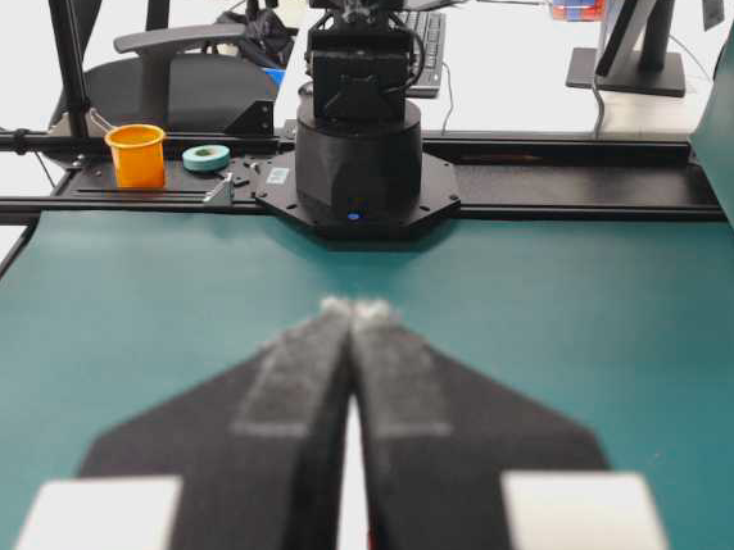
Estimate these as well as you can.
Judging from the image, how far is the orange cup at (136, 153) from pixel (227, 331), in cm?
28.9
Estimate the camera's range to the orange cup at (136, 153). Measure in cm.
85.6
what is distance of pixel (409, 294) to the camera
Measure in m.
0.712
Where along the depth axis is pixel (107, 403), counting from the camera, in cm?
58.1
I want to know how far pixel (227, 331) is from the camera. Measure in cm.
66.0
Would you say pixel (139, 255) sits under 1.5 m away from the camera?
Yep.
